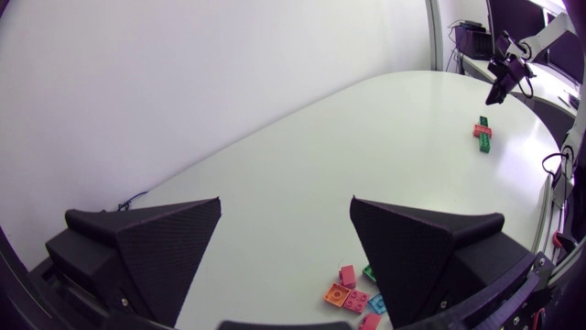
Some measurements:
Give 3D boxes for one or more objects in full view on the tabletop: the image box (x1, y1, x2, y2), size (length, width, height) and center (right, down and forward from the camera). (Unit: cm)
- orange toy brick: [323, 283, 352, 307], [3.2, 3.0, 2.1], [7.1, 20.4, 27.5] cm

